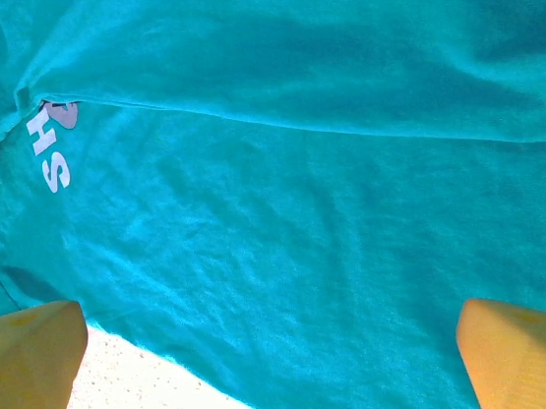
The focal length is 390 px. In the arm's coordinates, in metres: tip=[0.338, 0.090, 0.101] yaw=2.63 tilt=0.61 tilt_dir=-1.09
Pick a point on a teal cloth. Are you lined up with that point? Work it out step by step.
Teal cloth: pixel (319, 150)
Where the gripper would land if it went straight down: (373, 231)
Gap right in the image ≈ -0.026 m
Gap up in the image ≈ 0.035 m
Image right, in the arm's axes = (cos(yaw), sin(yaw)) = (cos(2.63), sin(2.63)) = (-0.872, 0.490)
Image up, in the arm's axes = (-sin(yaw), cos(yaw)) = (-0.490, -0.872)
Move = gap right * image right + gap up * image up = -0.026 * (-0.872, 0.490) + 0.035 * (-0.490, -0.872) = (0.006, -0.043) m
Goal = tip + move = (0.338, 0.090) + (0.006, -0.043) = (0.344, 0.047) m
Distance to move = sqrt(0.006^2 + (-0.043)^2) = 0.043 m
Lined up (within 0.02 m)? 0.043 >= 0.02, so no
